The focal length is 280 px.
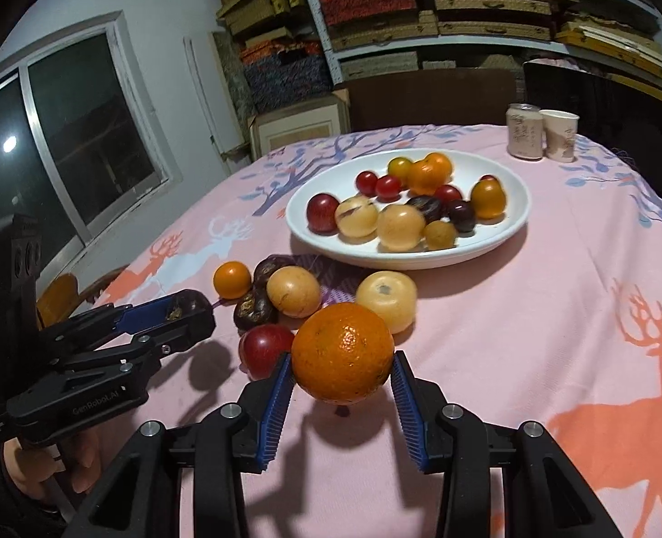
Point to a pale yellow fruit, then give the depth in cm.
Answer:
[387, 301], 16.8 cm

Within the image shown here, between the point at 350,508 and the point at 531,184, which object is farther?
the point at 531,184

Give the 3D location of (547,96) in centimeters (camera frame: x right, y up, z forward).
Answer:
(88.1, 74.8, 73.3)

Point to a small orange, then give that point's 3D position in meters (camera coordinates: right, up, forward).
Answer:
[232,280], at (-0.090, -0.010, 0.244)

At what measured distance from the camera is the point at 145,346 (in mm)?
116

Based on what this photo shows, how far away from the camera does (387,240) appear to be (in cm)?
22.2

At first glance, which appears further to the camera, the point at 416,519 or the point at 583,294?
the point at 583,294

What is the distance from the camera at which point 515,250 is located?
202 mm

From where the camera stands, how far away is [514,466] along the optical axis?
5.1 cm

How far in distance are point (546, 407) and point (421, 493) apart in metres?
0.077

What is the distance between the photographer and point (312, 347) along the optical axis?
0.356 ft

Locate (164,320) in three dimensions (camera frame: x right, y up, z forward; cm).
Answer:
(-12.4, -3.6, 17.8)

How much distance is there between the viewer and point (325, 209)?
0.870ft

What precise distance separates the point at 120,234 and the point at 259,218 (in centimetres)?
109.6

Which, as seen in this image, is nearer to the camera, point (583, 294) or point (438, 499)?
point (438, 499)

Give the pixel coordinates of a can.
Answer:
(524,133)

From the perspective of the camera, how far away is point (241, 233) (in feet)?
1.220

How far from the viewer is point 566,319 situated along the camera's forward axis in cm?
13.5

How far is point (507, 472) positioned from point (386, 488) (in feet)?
0.239

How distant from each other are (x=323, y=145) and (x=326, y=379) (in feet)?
2.064

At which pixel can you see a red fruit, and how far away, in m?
(263, 349), 0.152 m
